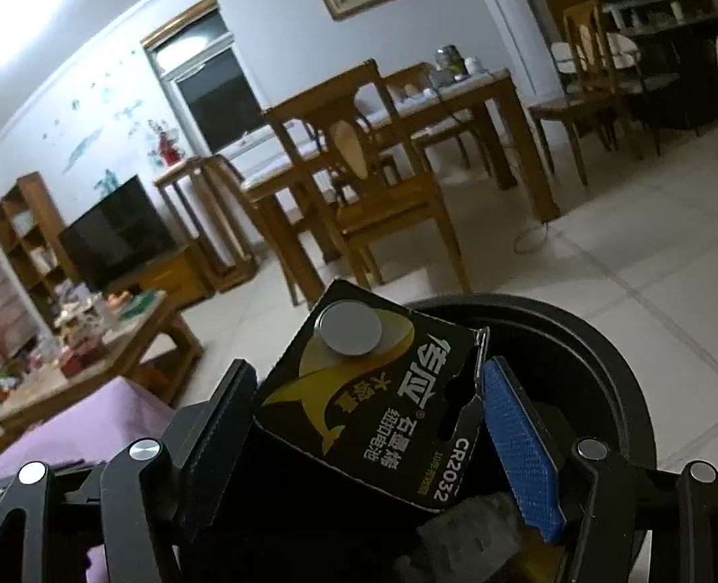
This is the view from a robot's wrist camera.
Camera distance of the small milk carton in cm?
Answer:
I can't spot any small milk carton.
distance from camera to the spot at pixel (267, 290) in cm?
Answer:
Looking through the camera, the spot at pixel (267, 290) is about 290 cm away.
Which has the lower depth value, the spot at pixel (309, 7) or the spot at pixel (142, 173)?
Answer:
Of the two, the spot at pixel (309, 7) and the spot at pixel (142, 173), the one nearest the camera is the spot at pixel (309, 7).
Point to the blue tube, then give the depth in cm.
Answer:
This image doesn't seem to have a blue tube in it.
